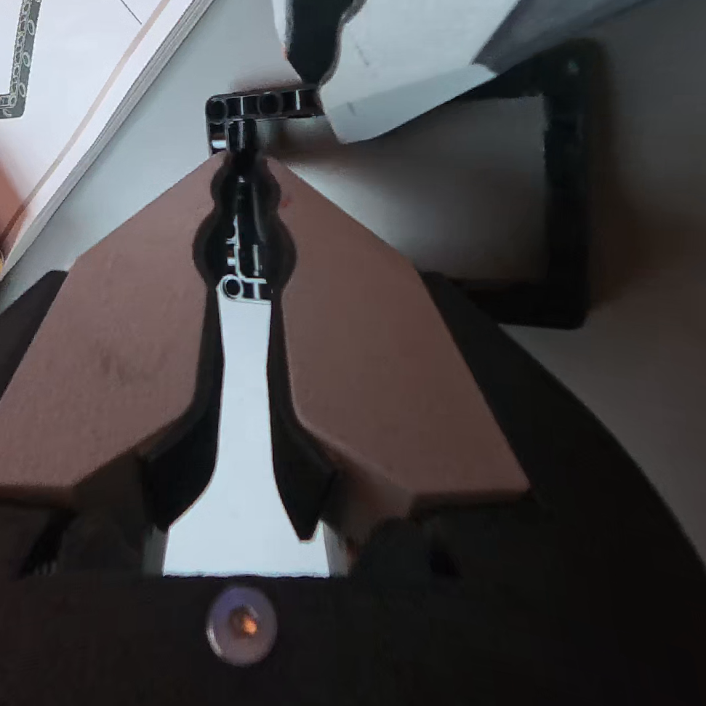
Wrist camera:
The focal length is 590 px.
[request] closer to camera: the spot at (334, 396) or the spot at (475, 140)?
[reply] spot at (334, 396)
[request] i need the depth for the spot at (617, 665)
Report lengths in centimetres. A rough figure will do. Leave out the unit.
[reply] 6
[request] What's the camera's distance to the spot at (662, 318) in centimetres? A rough figure will do. Leave out the unit.
[reply] 13
[request] I want to know how far the spot at (416, 89) is from the camera. Report lengths in centimetres. A rough figure will do. Leave out the unit.
[reply] 9
[request] Of the two, the spot at (131, 500) and the spot at (345, 234), which one is farther back?
[reply] spot at (345, 234)
